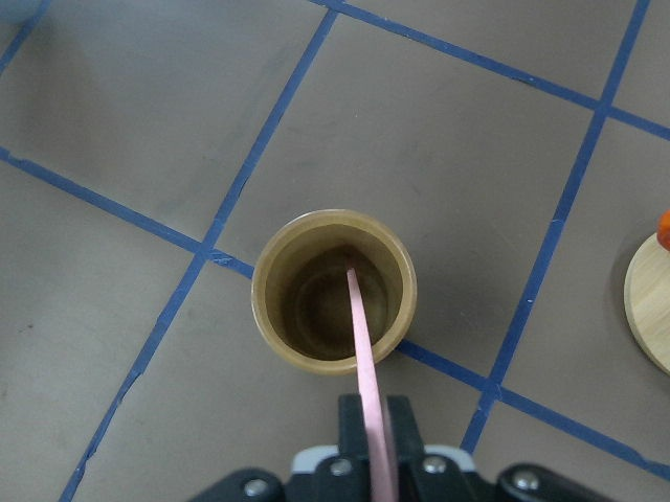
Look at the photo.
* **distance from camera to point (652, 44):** 39.1 cm.
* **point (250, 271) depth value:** 37.1 cm.
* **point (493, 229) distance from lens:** 36.7 cm.
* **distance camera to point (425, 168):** 38.0 cm.
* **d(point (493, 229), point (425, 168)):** 7.0 cm.
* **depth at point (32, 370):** 36.4 cm.
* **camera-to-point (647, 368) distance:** 34.1 cm.
